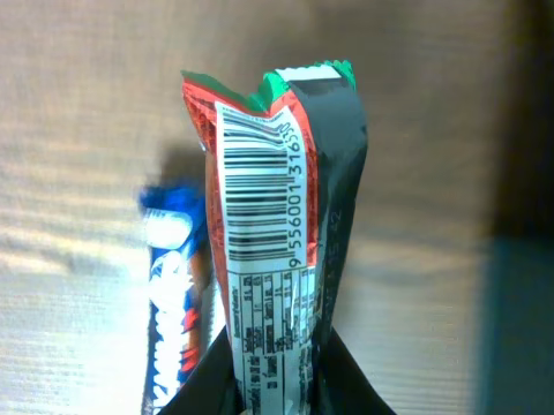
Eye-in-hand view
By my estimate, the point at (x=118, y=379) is 18 cm from the camera.
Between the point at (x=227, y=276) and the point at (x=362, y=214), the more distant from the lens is the point at (x=362, y=214).
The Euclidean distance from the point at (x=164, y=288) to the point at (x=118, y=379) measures 7 cm.
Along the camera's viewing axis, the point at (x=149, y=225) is 14 cm out.
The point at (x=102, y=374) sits 18 cm from the camera.
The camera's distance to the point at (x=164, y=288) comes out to 14 cm.
